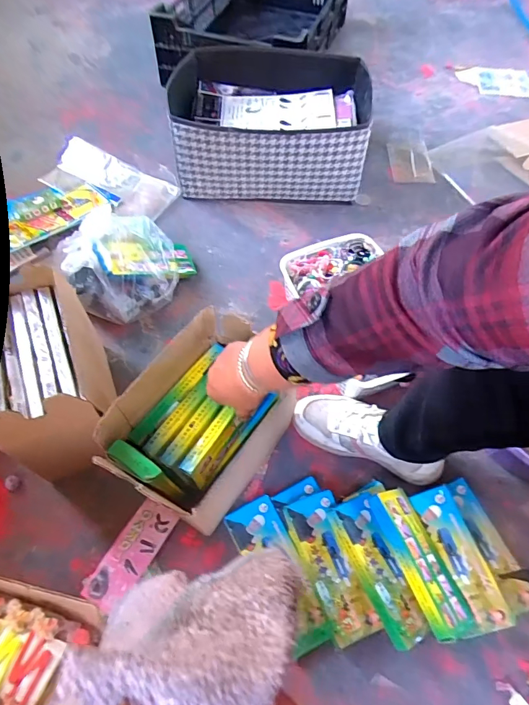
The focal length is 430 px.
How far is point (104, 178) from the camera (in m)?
1.011
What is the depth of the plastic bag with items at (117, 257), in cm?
80.1
